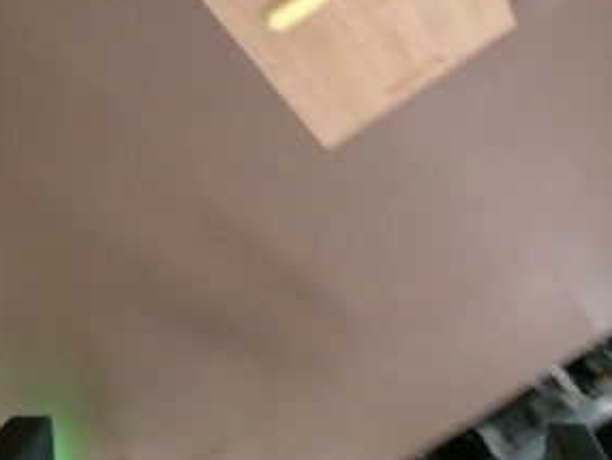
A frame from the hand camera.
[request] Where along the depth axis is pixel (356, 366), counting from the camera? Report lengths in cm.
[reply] 134.6 cm
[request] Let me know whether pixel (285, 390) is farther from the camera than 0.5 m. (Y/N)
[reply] Y
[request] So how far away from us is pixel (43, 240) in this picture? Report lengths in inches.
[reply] 32.6 in
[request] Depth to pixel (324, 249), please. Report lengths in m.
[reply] 1.044 m
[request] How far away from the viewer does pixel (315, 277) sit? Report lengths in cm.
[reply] 108.7 cm
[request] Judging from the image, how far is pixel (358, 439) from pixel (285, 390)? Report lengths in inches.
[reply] 13.8 in
